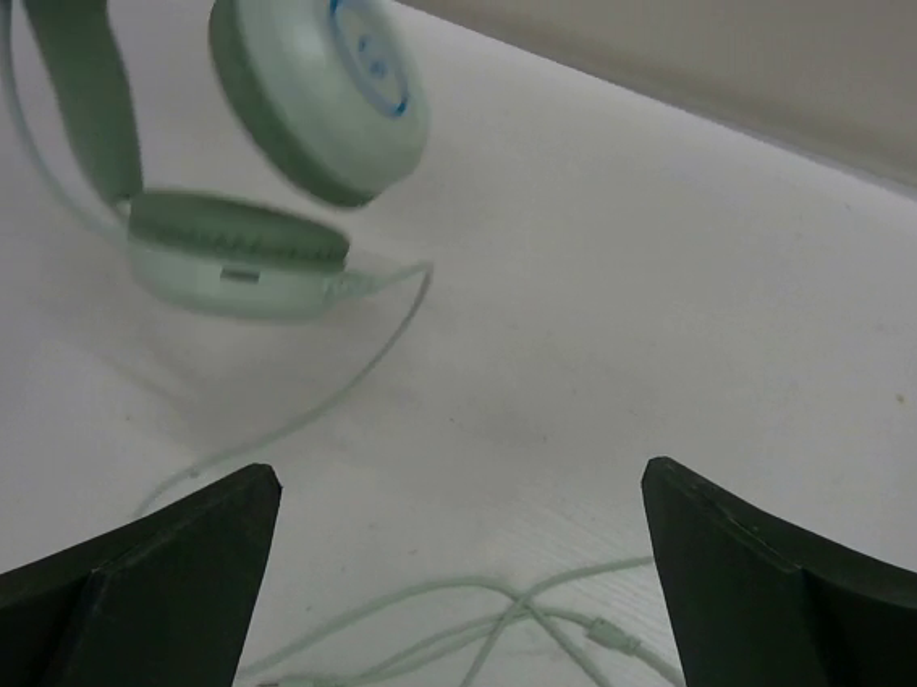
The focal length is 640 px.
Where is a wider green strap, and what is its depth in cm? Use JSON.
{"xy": [70, 28], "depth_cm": 29.9}
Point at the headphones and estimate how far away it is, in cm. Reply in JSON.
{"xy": [319, 80], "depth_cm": 24.4}
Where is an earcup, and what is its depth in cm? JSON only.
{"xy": [243, 92], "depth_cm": 24.6}
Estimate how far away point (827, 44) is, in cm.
49.8
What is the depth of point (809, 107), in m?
0.547
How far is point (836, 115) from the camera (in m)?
0.541
